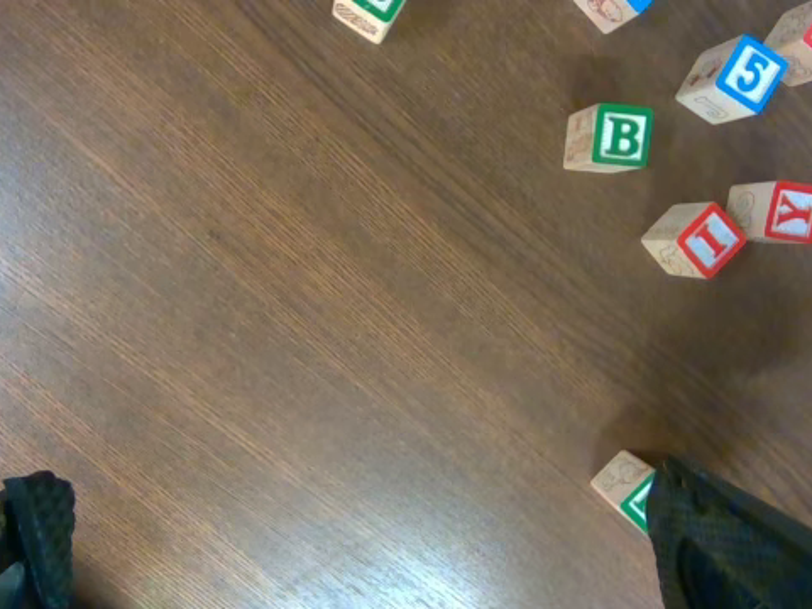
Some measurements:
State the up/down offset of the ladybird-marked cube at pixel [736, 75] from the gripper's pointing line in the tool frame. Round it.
up: 6 cm
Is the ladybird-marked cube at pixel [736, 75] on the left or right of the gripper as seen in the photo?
right
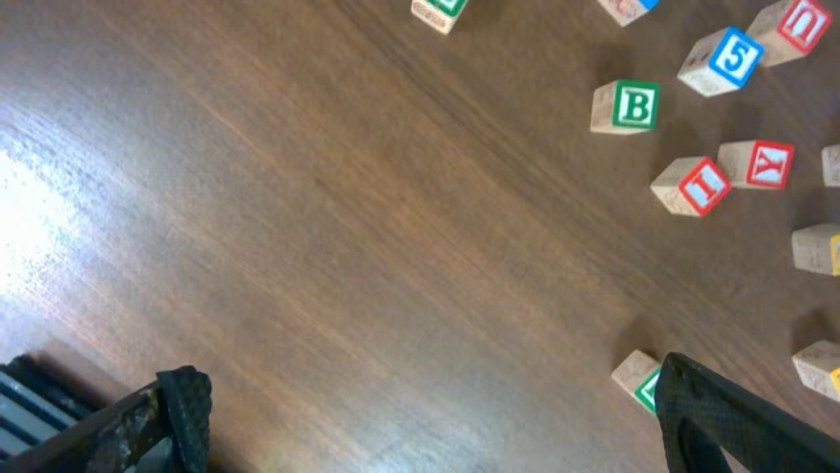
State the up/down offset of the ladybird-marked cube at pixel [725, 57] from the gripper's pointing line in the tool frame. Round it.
up: 6 cm
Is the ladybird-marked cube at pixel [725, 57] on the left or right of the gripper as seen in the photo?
right
